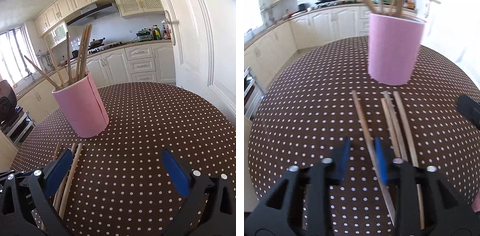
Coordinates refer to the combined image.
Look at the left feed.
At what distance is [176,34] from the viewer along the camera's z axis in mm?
440

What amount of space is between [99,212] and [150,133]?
149 millimetres

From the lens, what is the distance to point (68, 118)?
0.198 m

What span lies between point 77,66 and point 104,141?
0.536 ft

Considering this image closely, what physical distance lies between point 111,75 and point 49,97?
1.086m

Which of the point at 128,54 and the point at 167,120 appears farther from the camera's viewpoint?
the point at 128,54

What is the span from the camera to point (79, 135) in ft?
0.737

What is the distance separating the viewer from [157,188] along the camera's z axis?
0.113 meters

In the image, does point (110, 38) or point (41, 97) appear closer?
point (41, 97)

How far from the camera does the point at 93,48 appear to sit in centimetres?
168.9

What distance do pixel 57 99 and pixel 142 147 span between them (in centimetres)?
16.5

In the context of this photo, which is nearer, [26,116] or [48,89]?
[26,116]

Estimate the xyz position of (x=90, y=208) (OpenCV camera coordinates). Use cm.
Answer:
(-3.6, 12.0, 10.9)

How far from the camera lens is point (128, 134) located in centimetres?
20.1

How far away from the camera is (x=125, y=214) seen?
9.6 centimetres

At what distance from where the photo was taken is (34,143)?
0.259 m

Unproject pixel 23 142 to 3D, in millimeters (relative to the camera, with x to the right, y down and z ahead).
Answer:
(-328, 84, 279)
